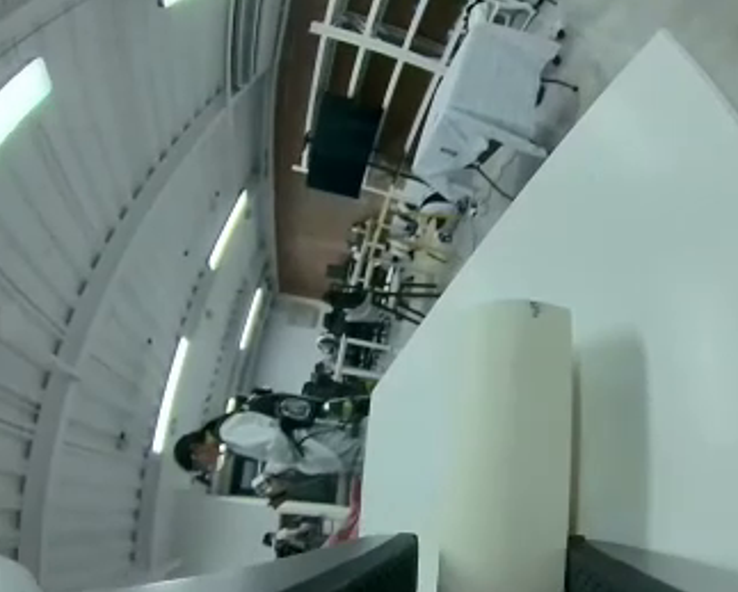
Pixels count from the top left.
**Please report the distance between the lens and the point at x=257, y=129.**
That's 5039 millimetres.

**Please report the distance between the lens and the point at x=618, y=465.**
That's 66 millimetres.

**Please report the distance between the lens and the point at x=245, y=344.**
That's 5591 millimetres.

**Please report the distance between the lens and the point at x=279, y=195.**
That's 5647 millimetres.

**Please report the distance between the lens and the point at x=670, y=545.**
That's 39 millimetres.

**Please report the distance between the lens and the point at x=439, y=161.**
That's 1759 millimetres.

